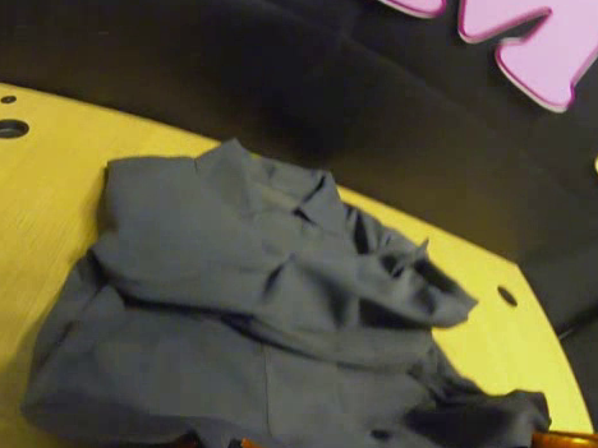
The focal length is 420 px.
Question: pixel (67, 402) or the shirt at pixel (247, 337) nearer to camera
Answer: pixel (67, 402)

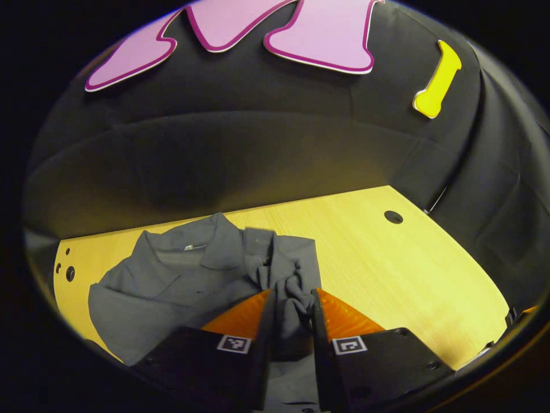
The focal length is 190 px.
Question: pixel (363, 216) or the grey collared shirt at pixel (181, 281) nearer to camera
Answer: the grey collared shirt at pixel (181, 281)

